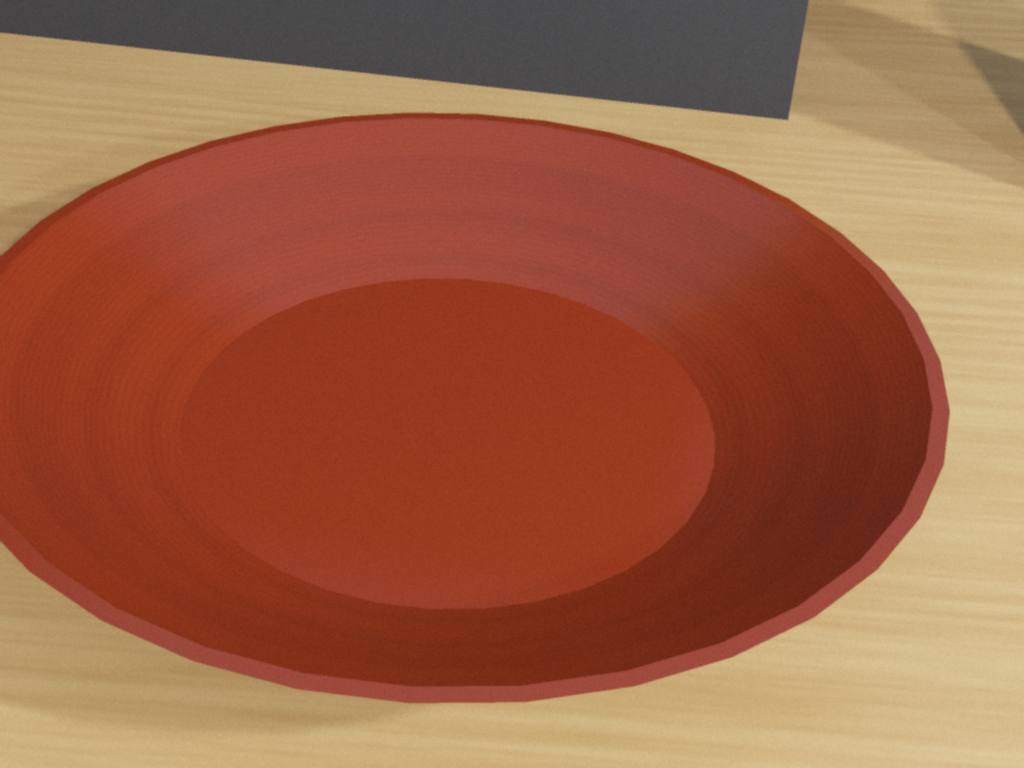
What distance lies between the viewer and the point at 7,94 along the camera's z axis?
396 mm

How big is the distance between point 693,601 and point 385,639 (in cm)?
4.8

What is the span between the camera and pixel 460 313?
31.6 cm

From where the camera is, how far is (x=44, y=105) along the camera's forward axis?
392mm

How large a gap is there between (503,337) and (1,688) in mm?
122

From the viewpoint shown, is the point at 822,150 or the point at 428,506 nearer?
the point at 428,506

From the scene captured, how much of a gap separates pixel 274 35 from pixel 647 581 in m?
0.226

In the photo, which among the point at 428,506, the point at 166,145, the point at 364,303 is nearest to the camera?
the point at 428,506

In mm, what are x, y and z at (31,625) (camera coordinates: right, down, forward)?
(-77, 39, 245)

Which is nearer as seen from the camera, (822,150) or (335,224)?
(335,224)

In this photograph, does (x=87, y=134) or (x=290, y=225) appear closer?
(x=290, y=225)

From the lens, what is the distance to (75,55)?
0.417 metres

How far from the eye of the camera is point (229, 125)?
38.8 centimetres

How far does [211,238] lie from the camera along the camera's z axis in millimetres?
317

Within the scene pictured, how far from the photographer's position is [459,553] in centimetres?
25.7

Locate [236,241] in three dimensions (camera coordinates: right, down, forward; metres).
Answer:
(-0.058, -0.030, 0.319)

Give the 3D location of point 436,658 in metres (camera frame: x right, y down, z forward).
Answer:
(-0.011, 0.040, 0.222)

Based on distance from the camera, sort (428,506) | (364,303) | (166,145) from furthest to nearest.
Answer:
1. (166,145)
2. (364,303)
3. (428,506)

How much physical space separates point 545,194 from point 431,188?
0.025 meters

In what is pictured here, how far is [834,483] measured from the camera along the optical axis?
0.259m

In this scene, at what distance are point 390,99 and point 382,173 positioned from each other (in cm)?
7.4

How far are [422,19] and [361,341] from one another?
133 millimetres

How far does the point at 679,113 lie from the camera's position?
0.406 m
